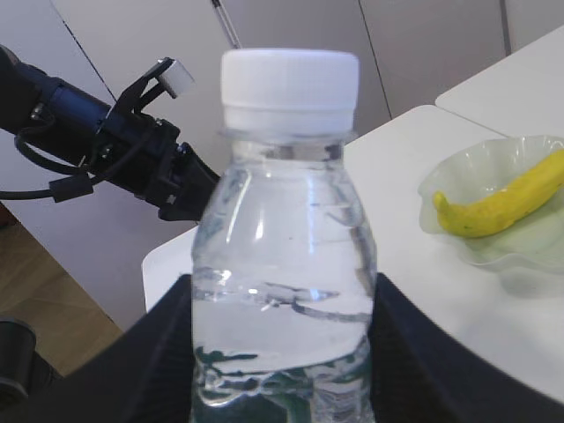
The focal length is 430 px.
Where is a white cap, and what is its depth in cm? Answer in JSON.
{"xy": [277, 90], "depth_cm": 9.1}
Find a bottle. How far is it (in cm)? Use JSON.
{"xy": [285, 250], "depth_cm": 9.7}
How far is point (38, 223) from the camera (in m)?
1.258
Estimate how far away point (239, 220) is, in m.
0.098
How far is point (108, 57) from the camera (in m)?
1.432
